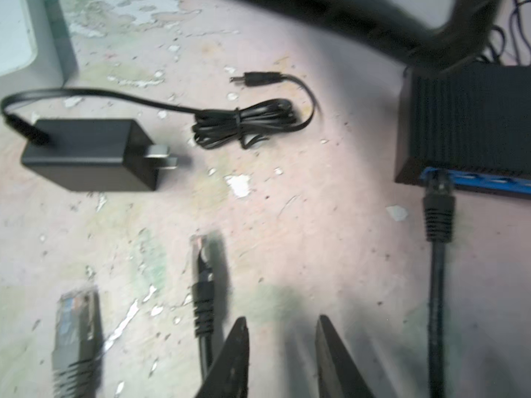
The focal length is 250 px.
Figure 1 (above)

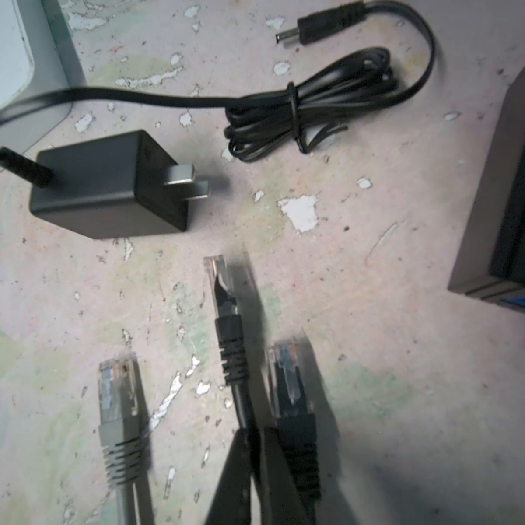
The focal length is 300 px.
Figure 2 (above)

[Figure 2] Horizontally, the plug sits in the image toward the left.
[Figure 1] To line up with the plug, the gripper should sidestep left.
